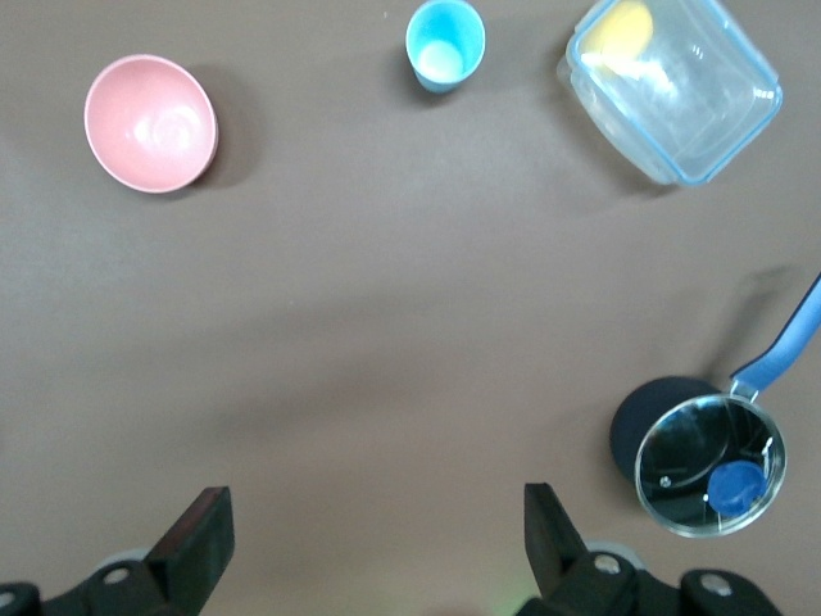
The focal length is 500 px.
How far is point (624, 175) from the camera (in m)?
0.58
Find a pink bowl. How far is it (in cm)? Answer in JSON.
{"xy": [149, 114], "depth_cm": 54.4}
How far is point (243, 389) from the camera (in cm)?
61.6
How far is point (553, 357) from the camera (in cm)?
61.5
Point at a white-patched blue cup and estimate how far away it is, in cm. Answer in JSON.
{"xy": [445, 28], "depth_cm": 52.5}
